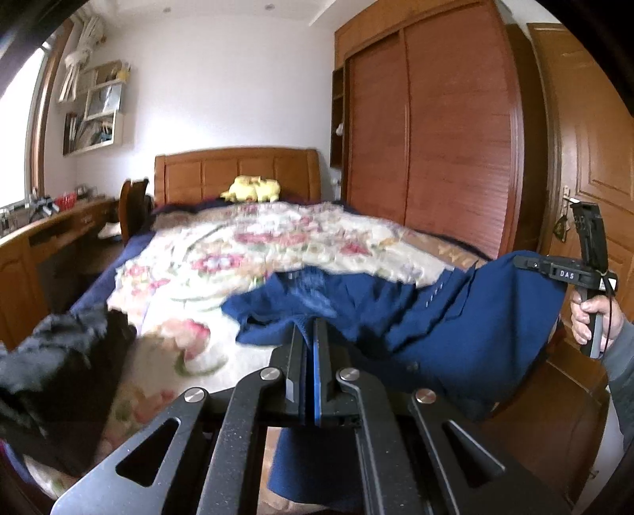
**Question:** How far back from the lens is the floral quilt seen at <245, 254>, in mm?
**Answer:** roughly 903 mm

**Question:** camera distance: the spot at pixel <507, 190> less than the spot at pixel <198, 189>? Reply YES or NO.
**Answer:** YES

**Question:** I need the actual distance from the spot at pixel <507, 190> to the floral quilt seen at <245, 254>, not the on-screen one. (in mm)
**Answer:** roughly 1102 mm

